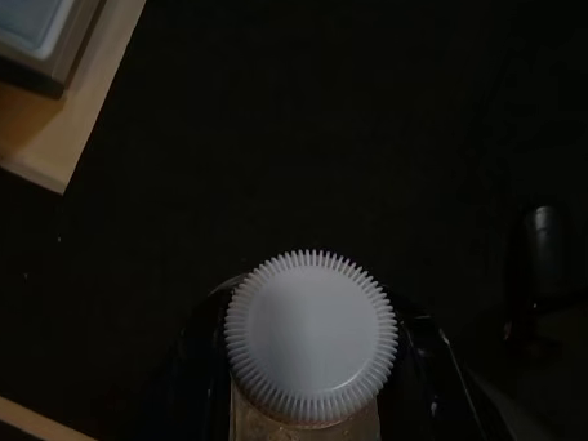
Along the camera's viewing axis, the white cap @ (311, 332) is 8 centimeters out.
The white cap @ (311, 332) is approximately 3 centimeters in width.
